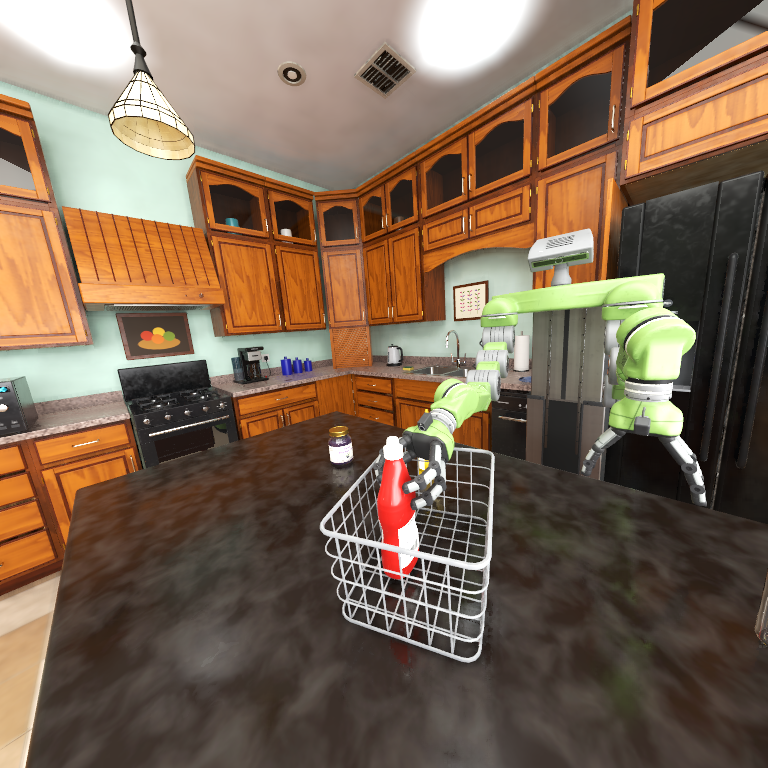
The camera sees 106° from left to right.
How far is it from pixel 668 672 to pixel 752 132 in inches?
72.78

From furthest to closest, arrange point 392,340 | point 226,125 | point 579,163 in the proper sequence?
point 392,340
point 226,125
point 579,163

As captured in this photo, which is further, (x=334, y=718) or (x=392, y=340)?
(x=392, y=340)

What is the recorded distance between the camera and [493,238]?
82.26 inches

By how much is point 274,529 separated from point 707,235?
180.0 cm

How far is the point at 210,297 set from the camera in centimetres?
223.1

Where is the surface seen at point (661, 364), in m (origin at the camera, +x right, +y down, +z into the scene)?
(0.435, -0.031, 0.447)

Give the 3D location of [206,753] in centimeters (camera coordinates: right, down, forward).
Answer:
(-17.7, 36.8, 28.4)

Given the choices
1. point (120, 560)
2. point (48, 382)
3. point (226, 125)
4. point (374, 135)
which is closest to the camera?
point (120, 560)

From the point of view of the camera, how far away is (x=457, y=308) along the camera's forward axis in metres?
2.740

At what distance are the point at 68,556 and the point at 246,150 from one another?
10.745ft

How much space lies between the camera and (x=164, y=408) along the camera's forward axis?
2.030m

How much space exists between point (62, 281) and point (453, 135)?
283.8 centimetres

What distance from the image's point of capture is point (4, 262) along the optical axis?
1.643 metres

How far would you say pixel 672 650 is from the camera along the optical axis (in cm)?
34.1

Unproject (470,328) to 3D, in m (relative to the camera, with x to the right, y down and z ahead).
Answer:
(0.819, -0.526, 2.703)

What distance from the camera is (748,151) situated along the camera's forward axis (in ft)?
3.807

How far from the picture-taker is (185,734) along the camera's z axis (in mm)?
299

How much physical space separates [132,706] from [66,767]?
52mm

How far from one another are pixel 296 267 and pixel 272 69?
1352 millimetres

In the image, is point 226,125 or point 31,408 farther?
point 226,125

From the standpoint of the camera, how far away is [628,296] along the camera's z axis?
2.658ft

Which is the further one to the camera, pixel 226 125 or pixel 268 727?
pixel 226 125
